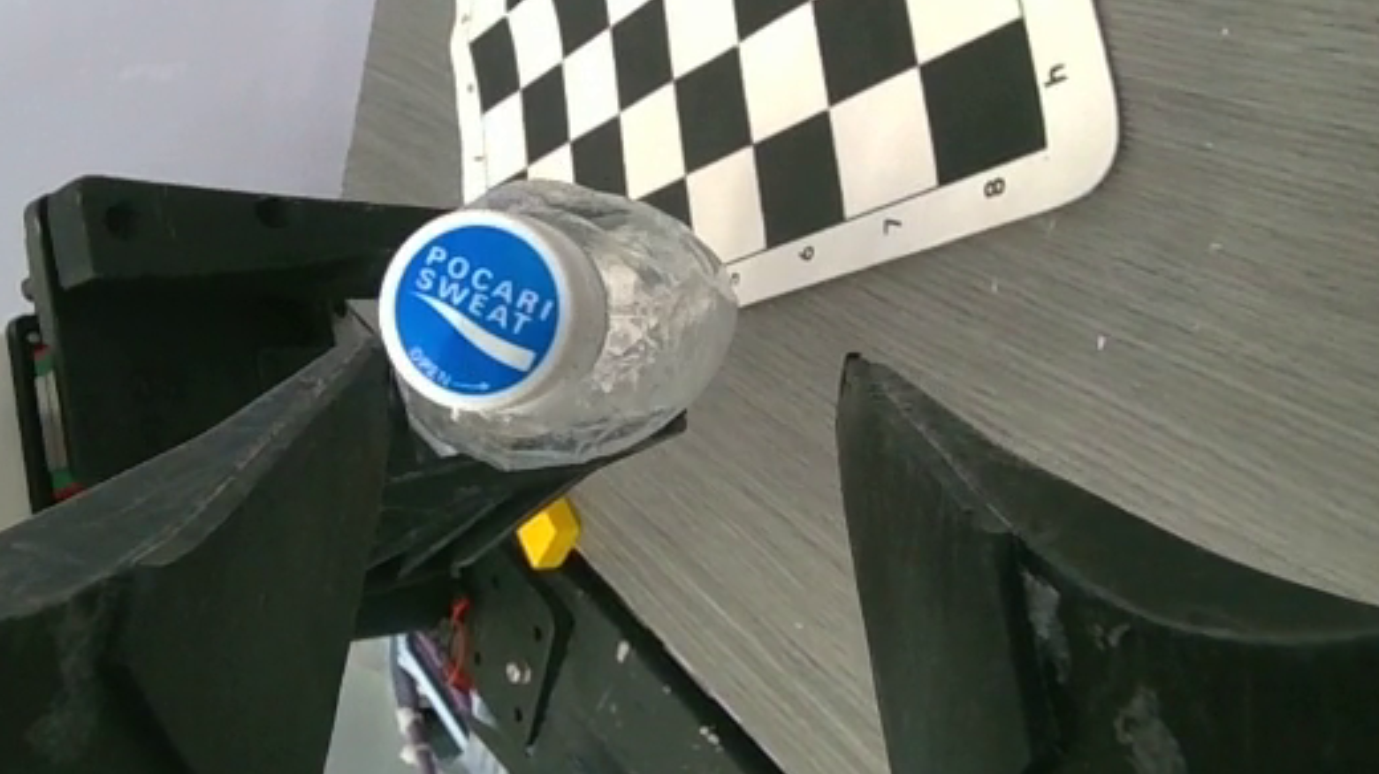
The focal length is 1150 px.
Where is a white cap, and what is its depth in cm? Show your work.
Location: (494, 300)
Opposite edges: (380, 310), (605, 310)
Size in pixels = 605 - 380 = 225 px
True size ~ 3.3 cm
Distance from the camera = focal length * true size / size in pixels = 1150 * 3.3 / 225 = 16.9 cm
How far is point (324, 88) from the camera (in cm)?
75.6
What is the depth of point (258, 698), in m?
0.102
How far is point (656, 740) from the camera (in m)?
0.422
